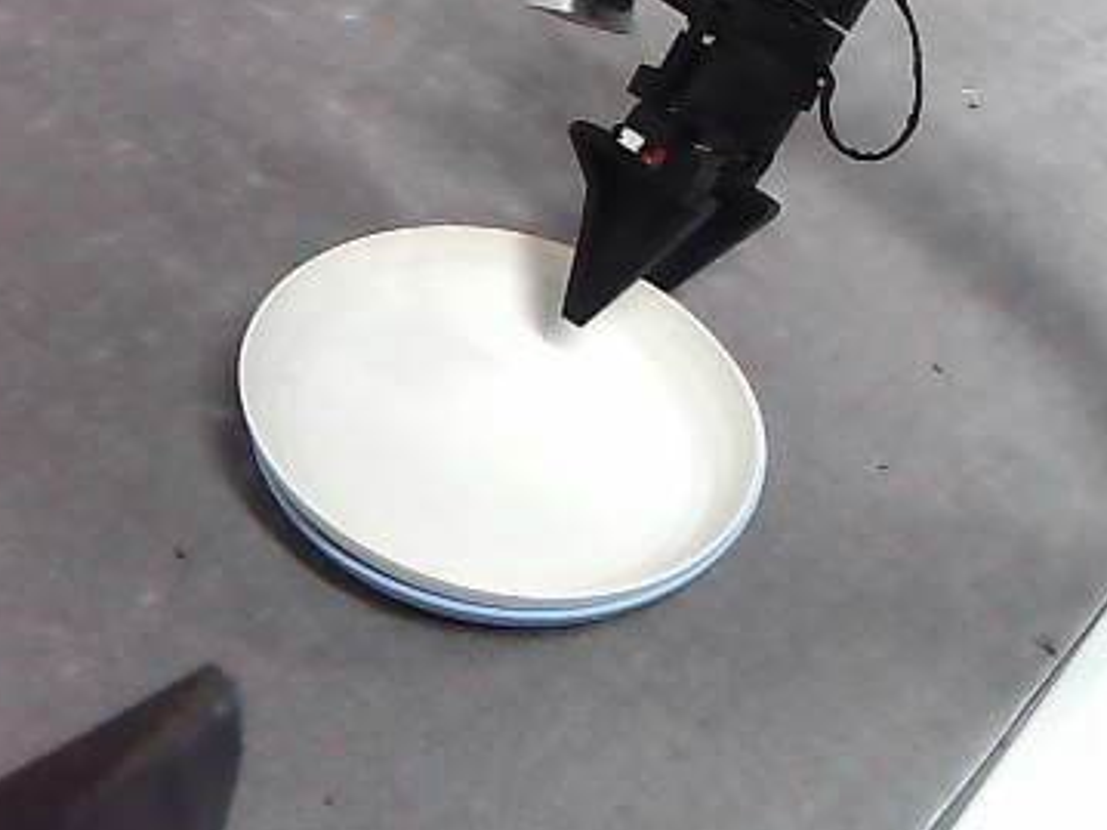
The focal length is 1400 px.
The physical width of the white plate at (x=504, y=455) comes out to 19.6 centimeters.
